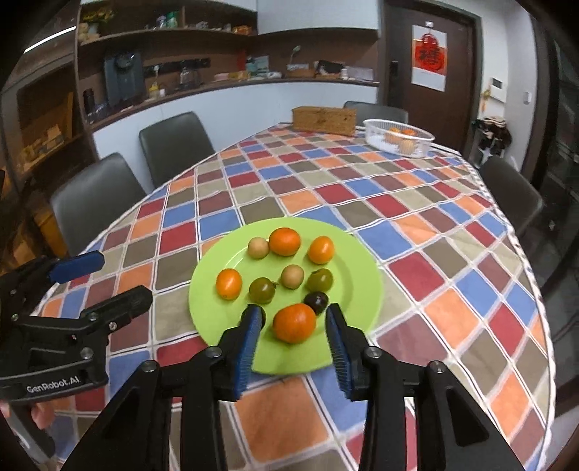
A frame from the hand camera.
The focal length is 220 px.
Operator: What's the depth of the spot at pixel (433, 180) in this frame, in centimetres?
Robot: ~49.2 centimeters
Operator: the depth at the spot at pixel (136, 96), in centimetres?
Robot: ~87.2 centimeters
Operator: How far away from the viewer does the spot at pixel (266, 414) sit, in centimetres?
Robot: ~15.7 centimeters
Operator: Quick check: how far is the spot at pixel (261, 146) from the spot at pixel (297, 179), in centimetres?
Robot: ~31.2 centimeters
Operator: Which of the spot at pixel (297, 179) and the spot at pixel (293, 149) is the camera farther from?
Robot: the spot at pixel (293, 149)
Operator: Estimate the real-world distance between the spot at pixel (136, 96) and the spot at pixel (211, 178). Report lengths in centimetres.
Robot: ~112.6 centimeters
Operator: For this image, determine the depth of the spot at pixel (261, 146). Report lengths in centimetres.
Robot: ~68.9 centimeters
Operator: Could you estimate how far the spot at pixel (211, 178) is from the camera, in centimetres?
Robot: ~51.6 centimeters
